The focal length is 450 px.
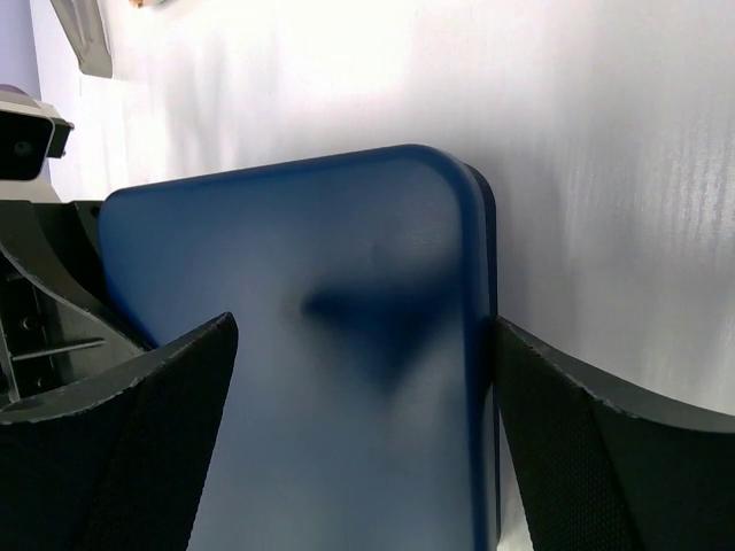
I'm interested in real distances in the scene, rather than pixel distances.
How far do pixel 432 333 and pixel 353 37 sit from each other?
0.524 ft

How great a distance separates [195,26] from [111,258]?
201 mm

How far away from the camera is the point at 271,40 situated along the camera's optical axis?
26.2 cm

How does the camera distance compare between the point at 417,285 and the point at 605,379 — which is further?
the point at 417,285

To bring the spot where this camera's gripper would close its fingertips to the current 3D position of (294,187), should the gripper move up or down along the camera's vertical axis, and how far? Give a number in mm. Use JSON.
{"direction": "up", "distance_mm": 48}

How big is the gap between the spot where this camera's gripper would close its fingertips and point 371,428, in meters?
0.034

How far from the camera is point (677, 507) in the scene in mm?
62

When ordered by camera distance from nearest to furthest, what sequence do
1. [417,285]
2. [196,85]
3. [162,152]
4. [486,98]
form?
[417,285]
[486,98]
[196,85]
[162,152]

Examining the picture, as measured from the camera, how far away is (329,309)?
0.503 feet

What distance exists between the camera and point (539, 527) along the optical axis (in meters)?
0.107

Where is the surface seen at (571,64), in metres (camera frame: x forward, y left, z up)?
(0.152, -0.069, 0.072)

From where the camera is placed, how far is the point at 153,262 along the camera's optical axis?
0.649ft

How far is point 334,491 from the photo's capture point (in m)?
0.165

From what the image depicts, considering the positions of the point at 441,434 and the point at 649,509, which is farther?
the point at 441,434

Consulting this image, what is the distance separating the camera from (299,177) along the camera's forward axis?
0.498 feet

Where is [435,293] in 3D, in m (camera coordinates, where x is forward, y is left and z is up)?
(0.134, -0.020, -0.005)

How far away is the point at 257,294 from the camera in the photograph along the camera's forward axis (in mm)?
169

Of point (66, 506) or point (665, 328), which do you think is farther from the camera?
point (665, 328)

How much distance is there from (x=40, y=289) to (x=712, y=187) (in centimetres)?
27.5

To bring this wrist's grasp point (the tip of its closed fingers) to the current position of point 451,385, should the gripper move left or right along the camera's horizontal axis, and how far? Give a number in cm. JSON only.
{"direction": "right", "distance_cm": 2.8}

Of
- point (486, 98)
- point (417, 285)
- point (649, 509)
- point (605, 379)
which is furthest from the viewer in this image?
point (486, 98)

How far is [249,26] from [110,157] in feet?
0.935

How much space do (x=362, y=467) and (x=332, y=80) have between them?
18.5 centimetres

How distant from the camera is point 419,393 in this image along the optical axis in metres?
0.141

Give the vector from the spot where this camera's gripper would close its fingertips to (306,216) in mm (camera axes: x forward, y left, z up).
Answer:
(3, 19, 38)

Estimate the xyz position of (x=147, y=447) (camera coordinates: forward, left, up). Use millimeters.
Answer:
(90, 45, -35)

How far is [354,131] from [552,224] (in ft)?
0.365
